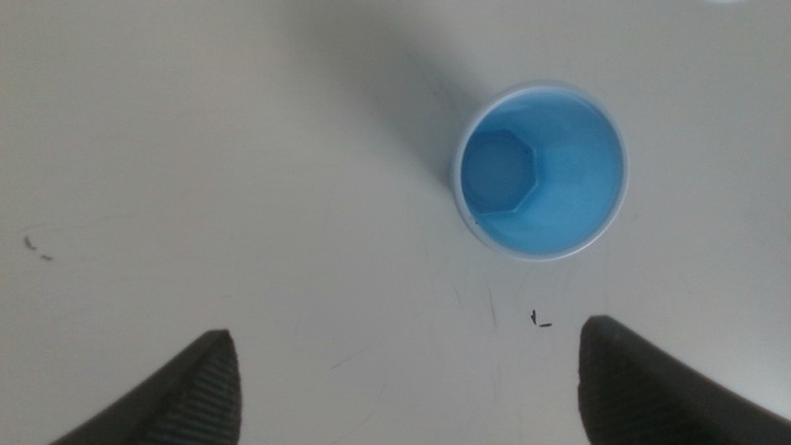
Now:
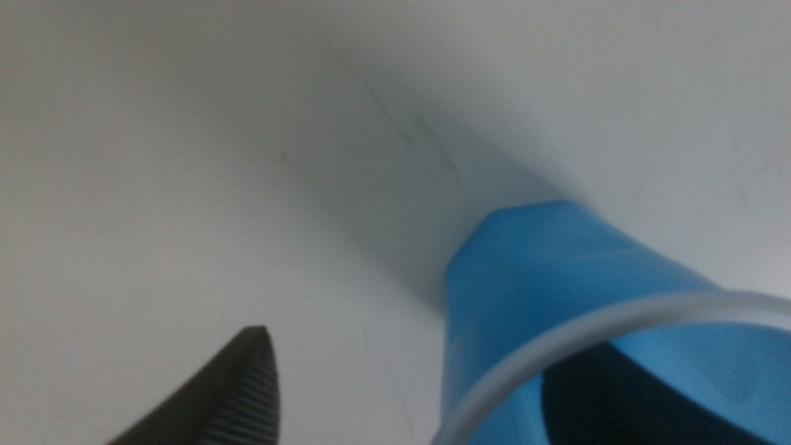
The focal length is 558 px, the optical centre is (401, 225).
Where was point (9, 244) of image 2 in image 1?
[223, 147]
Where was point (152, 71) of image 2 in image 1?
[311, 64]
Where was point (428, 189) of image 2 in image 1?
[437, 128]
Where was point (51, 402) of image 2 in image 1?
[225, 242]
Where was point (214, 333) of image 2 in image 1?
[322, 202]
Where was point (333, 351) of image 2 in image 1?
[384, 216]
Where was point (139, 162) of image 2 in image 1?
[297, 108]
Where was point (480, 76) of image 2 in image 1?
[462, 74]
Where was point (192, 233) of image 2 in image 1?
[318, 145]
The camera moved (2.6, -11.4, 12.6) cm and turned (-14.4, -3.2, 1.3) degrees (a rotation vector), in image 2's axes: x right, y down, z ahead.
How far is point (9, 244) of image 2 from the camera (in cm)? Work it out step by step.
Match in image 1: (223, 147)
Lens distortion: small
Without the rotation = (223, 147) rotated by (14.4, 3.2, -1.3) degrees = (242, 2)
Parallax in y = 2 - 244 = -242 px
Pixels from centre = 2 - 225 = -223 px
Depth = (focal length * move down - pixels from centre * move ahead) / parallax = (558 * (-11.4) - (-223) * 12.6) / (-242) = (-6361.2 - (-2809.8)) / (-242) = -3551.4 / (-242) = 14.7 cm
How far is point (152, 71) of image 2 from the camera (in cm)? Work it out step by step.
Match in image 1: (311, 64)
Lens distortion: small
Without the rotation = (311, 64) rotated by (14.4, 3.2, -1.3) degrees = (329, -99)
Parallax in x = 329 - 152 = 177 px
Pixels from centre = 329 - 401 = -72 px
Depth = (focal length * move right - pixels from centre * move ahead) / parallax = (558 * 2.6 - (-72) * 12.6) / 177 = (1450.8 - (-907.2)) / 177 = 2358 / 177 = 13.3 cm
